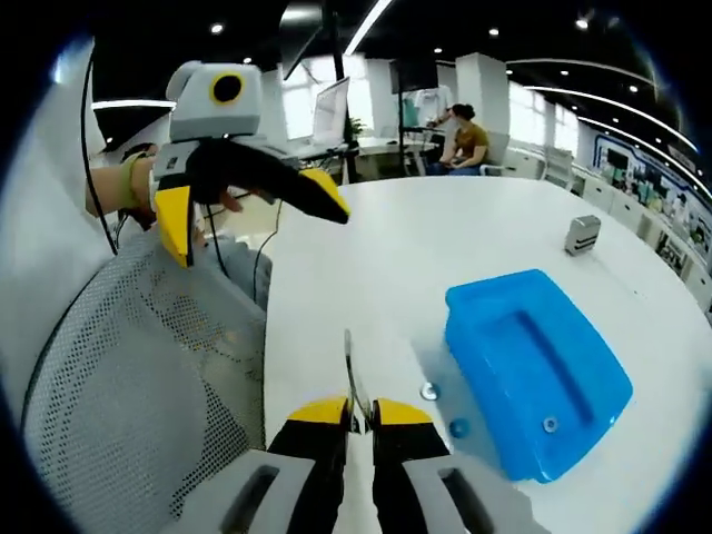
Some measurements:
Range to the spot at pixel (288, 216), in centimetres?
49.7

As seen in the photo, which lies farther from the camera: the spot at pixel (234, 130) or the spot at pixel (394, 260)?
spot at pixel (394, 260)

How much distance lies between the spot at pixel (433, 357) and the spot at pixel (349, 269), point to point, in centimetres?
16.1

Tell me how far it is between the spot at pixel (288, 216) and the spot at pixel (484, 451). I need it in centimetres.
52.8

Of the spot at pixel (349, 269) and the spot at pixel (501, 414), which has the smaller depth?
spot at pixel (501, 414)

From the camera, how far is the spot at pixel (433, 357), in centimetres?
19.1

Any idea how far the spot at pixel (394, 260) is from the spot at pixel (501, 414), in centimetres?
23.4

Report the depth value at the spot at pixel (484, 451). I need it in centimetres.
11.9

